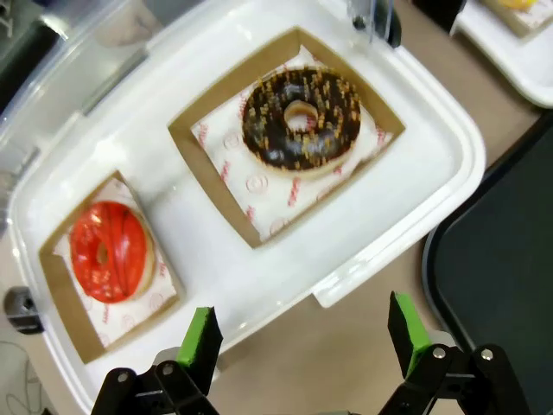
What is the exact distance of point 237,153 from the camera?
0.263 metres

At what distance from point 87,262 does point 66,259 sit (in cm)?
7.7

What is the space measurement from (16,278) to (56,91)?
0.262 m

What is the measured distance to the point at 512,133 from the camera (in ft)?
0.731

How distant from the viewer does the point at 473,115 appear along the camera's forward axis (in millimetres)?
233

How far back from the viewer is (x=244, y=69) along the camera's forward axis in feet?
0.811

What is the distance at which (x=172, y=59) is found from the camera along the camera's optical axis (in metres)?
0.299

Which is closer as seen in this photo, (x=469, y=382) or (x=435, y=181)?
(x=469, y=382)

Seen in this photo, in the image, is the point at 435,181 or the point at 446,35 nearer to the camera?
the point at 435,181

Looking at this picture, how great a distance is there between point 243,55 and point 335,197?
16.8 centimetres

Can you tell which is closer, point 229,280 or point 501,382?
point 501,382

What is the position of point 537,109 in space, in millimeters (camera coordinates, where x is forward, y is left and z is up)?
(219, -259, 102)

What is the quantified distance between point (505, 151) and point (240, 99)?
240mm

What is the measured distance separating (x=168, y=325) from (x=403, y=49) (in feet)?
1.033

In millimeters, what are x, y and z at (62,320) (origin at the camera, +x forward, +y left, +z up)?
(249, 214, -108)

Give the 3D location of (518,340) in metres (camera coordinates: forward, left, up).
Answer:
(0.198, -0.212, -0.112)

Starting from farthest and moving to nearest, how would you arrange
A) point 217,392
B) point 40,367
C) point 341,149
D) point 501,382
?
point 40,367
point 217,392
point 341,149
point 501,382

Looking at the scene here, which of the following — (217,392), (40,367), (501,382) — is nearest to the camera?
(501,382)

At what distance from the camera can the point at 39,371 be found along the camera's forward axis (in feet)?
0.948

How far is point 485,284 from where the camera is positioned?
0.699 ft

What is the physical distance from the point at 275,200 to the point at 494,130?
0.684 feet

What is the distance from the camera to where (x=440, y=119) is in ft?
0.718

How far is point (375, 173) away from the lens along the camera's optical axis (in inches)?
9.40
